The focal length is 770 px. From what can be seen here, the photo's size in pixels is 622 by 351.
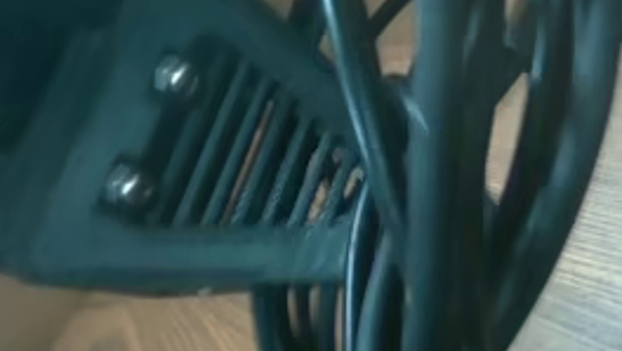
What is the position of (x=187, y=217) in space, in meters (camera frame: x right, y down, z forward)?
(-0.021, 0.007, 0.136)

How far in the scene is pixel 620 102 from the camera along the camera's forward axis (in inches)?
13.84

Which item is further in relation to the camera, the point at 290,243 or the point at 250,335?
the point at 250,335

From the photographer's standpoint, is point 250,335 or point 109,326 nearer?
point 250,335

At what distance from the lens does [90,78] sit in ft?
0.441

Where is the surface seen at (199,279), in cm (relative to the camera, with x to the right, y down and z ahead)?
(-1.9, 1.8, 13.5)

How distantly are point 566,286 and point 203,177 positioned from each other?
0.229 metres

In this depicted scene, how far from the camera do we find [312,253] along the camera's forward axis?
0.434ft

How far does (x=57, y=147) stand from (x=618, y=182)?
264 mm

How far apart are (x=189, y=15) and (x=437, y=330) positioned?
3.18 inches

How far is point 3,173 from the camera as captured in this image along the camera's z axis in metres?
0.133

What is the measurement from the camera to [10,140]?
0.135 m

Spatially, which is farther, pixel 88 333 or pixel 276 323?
pixel 88 333

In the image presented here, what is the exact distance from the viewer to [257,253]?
0.133 meters

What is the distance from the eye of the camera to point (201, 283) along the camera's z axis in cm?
13.6

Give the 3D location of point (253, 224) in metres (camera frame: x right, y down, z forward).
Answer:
(-0.010, 0.009, 0.136)

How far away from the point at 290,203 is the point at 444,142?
0.067 meters

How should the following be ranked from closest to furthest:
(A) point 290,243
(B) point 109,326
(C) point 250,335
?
(A) point 290,243
(C) point 250,335
(B) point 109,326

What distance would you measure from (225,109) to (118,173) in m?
0.021

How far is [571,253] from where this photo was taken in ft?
1.076

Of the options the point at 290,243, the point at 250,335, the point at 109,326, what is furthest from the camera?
the point at 109,326

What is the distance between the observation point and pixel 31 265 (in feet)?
0.428
